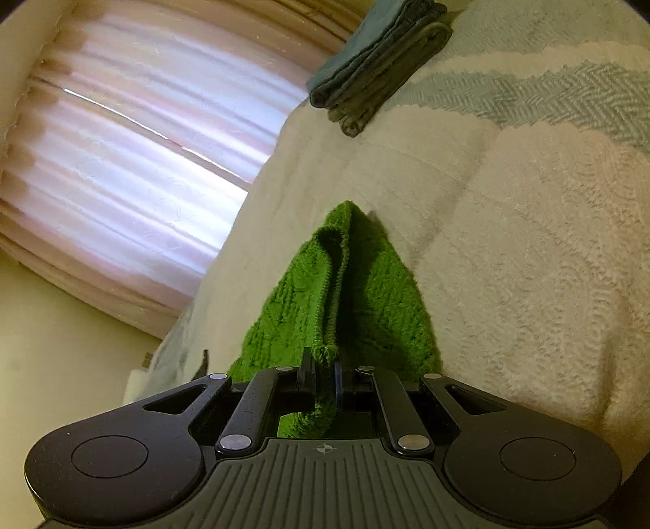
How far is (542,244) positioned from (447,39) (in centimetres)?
33.1

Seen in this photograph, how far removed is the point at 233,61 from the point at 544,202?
1828 mm

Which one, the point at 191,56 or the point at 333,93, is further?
the point at 191,56

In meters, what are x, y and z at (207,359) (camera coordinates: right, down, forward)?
(-0.287, 0.181, 0.671)

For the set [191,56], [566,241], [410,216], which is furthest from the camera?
[191,56]

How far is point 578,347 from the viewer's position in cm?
8.6

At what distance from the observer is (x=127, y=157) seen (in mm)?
1440

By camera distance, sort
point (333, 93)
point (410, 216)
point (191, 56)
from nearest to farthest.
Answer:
point (410, 216), point (333, 93), point (191, 56)

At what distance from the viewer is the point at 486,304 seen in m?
0.135

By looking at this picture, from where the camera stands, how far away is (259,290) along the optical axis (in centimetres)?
50.8

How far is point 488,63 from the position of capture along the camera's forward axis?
7.24 inches

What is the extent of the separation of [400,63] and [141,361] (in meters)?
2.398

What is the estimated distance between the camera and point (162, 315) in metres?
2.060

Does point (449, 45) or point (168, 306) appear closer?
point (449, 45)

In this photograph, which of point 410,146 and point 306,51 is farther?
point 306,51

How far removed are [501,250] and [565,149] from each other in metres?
0.070

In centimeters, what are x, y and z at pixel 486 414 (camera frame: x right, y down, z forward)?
(4.1, 3.4, 6.6)

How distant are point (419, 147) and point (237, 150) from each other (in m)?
1.643

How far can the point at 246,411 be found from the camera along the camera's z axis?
0.071 m

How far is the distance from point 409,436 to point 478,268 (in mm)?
114

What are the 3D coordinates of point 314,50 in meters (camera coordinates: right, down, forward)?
(-0.072, -1.293, 1.328)

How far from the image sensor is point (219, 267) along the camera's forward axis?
3.605ft

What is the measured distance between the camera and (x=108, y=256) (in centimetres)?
172.2
